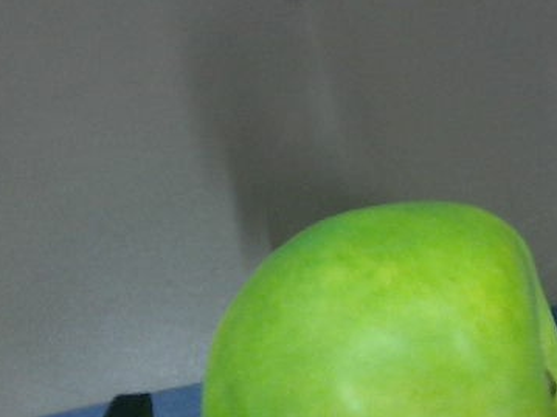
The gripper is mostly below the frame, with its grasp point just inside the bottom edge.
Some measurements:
what's the side-to-side gap from the fingers to the apple 0.003 m right.
vertical offset, wrist-cam image, gripper line to the apple 0.016 m up.
